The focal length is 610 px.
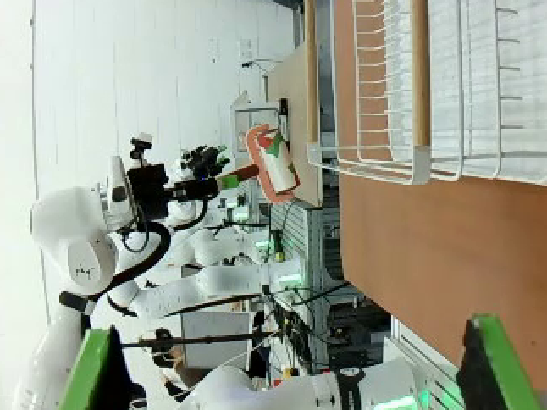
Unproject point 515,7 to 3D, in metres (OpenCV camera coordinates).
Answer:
(0.250, -0.204, 0.579)

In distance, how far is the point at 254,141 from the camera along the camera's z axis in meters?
1.050

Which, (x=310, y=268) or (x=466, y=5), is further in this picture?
(x=310, y=268)

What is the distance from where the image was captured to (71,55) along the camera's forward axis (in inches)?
122.44

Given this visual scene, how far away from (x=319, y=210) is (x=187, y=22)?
1.528m

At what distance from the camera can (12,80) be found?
9.995ft

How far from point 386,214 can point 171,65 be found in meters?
2.392

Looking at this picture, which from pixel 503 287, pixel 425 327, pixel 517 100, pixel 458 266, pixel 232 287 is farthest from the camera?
pixel 232 287

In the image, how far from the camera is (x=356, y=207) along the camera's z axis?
1299 millimetres

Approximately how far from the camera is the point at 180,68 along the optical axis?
3239 millimetres

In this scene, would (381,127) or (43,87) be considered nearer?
(381,127)

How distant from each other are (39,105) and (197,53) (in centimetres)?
90.1

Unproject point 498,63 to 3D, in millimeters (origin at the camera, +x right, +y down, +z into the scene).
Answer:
(243, -152, 620)

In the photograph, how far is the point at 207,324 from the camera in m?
2.866

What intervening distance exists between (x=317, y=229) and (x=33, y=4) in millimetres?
2036

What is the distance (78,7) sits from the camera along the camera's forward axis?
10.195 feet

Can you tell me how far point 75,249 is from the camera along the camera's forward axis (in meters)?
0.966
